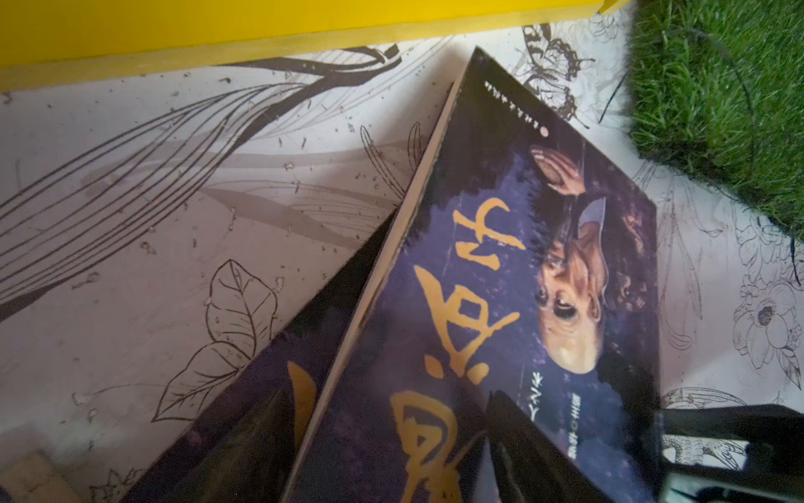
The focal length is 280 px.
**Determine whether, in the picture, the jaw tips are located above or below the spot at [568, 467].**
above

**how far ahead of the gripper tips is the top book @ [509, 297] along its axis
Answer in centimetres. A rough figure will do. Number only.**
3

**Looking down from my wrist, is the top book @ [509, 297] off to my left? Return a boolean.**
false

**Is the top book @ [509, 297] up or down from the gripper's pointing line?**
up

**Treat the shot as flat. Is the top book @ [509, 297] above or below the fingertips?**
above

